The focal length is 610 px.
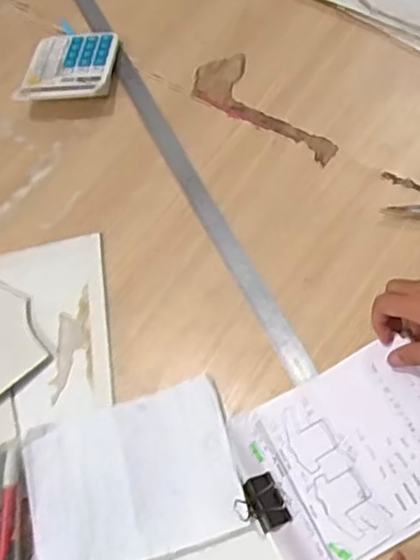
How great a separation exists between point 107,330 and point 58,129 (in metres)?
0.306

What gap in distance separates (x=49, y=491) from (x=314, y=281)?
34.5cm

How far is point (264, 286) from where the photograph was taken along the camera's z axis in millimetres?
697

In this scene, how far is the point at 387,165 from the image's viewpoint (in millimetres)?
728

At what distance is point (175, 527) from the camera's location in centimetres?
59.1

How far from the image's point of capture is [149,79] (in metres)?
0.855

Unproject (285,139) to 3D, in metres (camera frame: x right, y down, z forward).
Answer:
(0.097, -0.179, 0.775)

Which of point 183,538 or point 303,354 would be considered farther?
point 303,354

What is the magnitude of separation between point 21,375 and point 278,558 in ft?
1.075

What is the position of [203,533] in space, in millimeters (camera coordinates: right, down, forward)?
(-4, 238, 585)

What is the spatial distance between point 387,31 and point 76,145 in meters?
0.446

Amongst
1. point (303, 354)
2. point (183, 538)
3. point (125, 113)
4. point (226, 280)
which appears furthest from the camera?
point (125, 113)

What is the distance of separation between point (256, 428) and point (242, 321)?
0.124 m

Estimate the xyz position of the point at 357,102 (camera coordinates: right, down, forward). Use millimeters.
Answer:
(190, -227, 767)

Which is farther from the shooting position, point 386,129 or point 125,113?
point 125,113

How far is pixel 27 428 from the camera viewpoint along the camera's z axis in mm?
645

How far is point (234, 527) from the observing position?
0.585 meters

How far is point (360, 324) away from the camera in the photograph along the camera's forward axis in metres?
0.641

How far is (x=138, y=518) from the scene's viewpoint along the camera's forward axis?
1.968ft

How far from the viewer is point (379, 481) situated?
577 millimetres

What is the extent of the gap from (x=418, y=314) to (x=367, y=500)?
0.597 feet

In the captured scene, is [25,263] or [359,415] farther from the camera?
[25,263]

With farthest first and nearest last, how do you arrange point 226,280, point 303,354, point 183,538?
point 226,280 → point 303,354 → point 183,538
